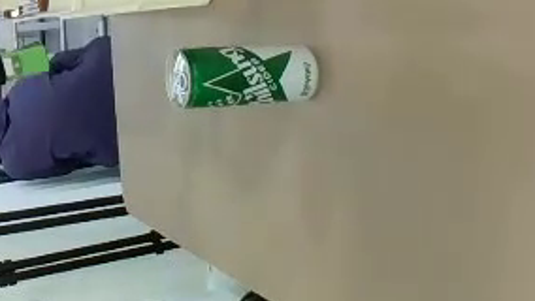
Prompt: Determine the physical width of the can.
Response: 5.2 cm

